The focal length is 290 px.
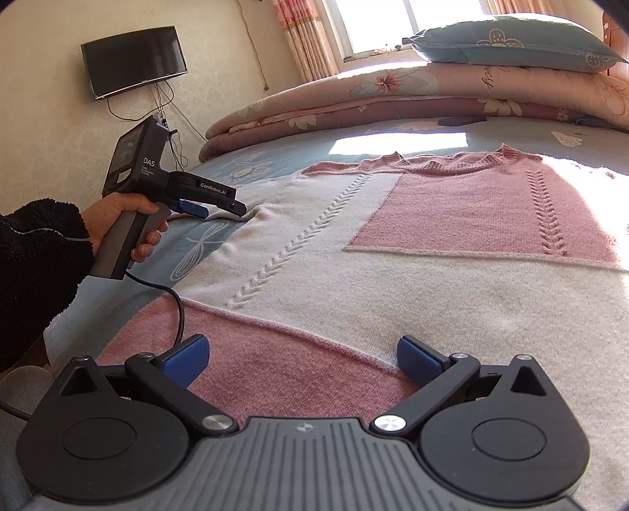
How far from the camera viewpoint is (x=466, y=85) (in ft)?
2.08

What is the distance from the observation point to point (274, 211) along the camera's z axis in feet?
1.24

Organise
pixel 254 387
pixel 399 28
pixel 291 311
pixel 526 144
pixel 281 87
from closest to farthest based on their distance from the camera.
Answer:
pixel 254 387, pixel 291 311, pixel 526 144, pixel 399 28, pixel 281 87

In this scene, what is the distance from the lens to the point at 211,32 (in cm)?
172.8

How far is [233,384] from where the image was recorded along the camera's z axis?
0.16m

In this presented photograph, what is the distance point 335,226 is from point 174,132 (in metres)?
1.90

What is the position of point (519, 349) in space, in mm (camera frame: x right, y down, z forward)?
(111, 41, 118)

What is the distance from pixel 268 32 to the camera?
206.2 cm

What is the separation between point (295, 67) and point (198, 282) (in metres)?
2.79

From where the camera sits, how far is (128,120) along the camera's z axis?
1438 mm

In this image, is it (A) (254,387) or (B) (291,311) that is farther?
(B) (291,311)

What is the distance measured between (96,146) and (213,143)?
2.530 ft

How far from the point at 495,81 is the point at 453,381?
2.947ft

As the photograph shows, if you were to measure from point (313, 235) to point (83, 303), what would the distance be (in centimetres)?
35.7

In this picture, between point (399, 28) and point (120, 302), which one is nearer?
point (120, 302)

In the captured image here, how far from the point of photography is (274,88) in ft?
7.77

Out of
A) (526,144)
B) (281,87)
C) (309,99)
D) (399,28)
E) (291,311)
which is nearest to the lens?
(291,311)

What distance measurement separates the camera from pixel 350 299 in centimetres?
19.3

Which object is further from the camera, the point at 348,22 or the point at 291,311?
the point at 348,22

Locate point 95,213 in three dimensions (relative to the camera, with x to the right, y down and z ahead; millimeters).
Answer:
(-225, -61, 253)

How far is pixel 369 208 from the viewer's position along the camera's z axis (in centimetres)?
31.0

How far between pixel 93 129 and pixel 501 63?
6.440 ft

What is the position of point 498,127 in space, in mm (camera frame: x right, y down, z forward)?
(449, -330, 513)
